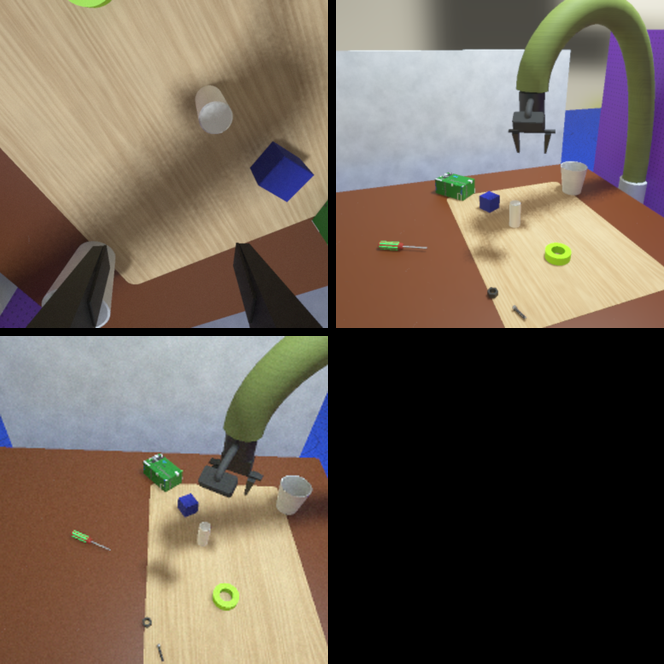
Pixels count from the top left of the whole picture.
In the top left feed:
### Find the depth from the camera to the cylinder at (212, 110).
23.0 cm

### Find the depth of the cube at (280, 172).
28.3 cm

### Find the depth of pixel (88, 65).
28.5 cm

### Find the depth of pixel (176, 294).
44.8 cm

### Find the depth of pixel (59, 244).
40.9 cm

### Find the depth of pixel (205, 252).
40.0 cm

